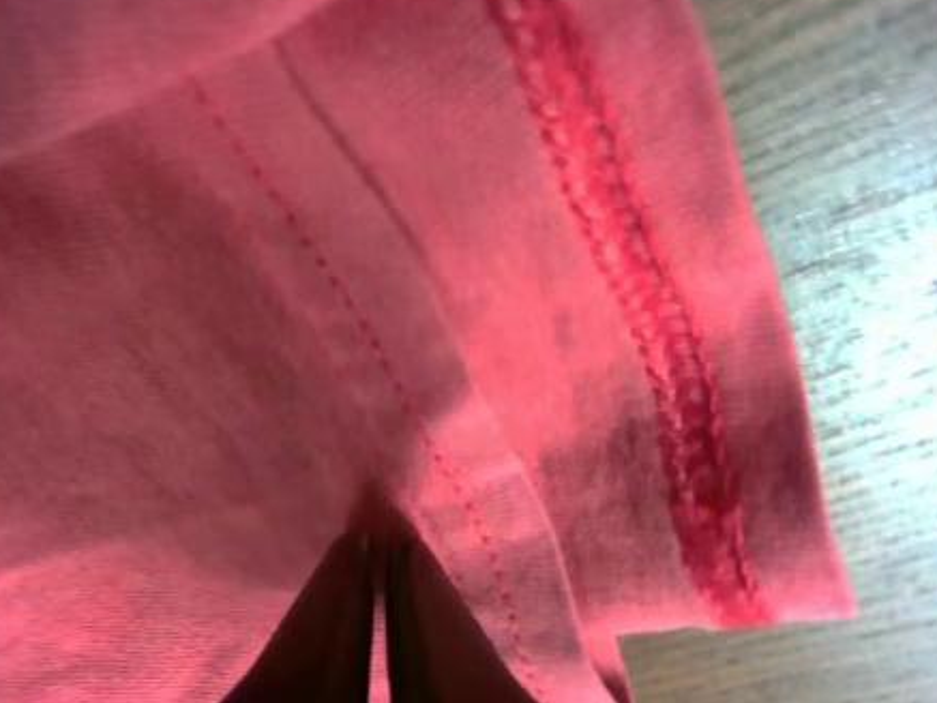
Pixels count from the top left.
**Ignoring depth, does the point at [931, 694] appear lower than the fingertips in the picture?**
Yes.

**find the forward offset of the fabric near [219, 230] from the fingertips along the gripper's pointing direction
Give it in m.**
0.005 m.

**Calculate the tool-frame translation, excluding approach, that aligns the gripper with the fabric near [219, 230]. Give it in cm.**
Left by 1.8 cm, up by 4.7 cm.

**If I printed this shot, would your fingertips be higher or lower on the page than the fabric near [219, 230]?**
Lower.

